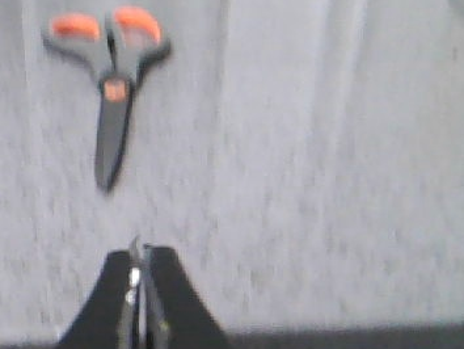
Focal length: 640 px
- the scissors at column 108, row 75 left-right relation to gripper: left
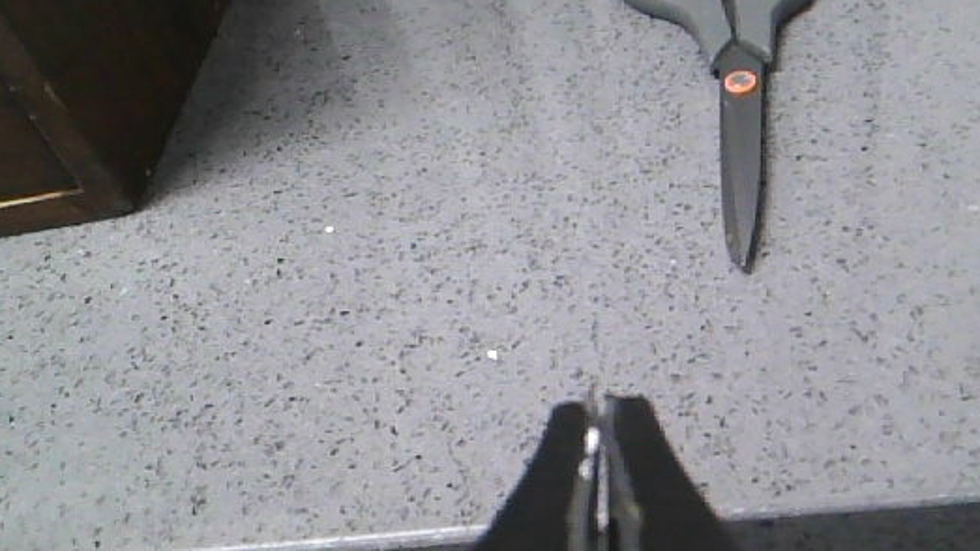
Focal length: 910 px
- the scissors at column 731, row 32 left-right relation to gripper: right
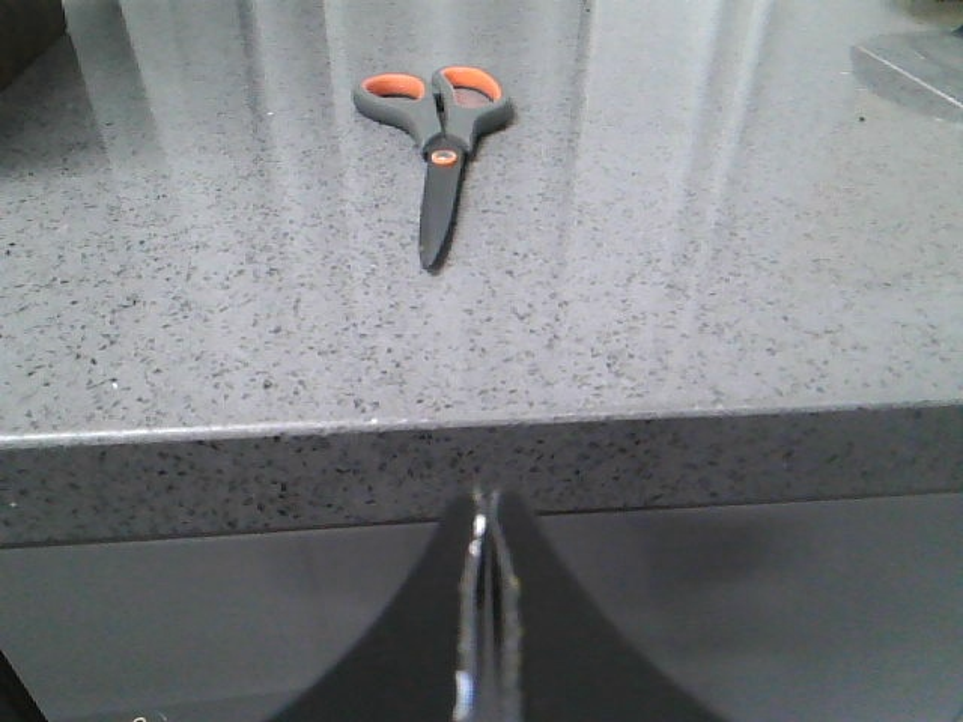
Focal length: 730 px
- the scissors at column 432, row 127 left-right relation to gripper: left
